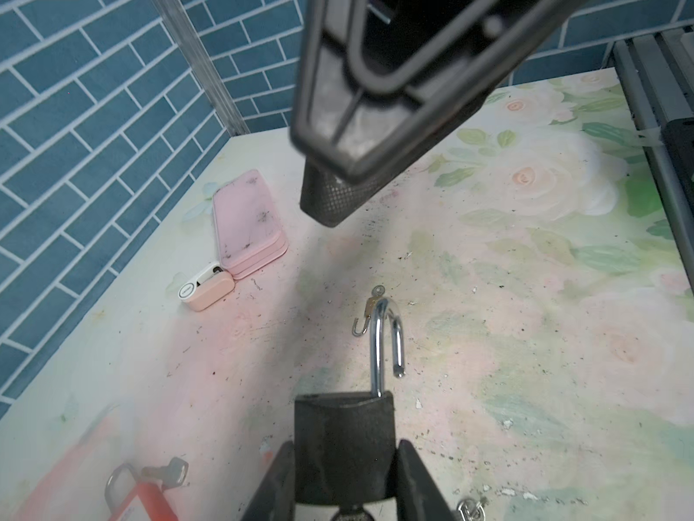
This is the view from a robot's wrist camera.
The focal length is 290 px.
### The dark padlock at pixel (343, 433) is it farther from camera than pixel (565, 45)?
Nope

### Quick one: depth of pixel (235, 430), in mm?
Approximately 262 millimetres

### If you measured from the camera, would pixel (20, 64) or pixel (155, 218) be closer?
Pixel (20, 64)

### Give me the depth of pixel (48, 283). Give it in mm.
Approximately 441 millimetres

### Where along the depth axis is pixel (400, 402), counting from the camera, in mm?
Approximately 234 millimetres

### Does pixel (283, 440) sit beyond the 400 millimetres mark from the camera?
Nope

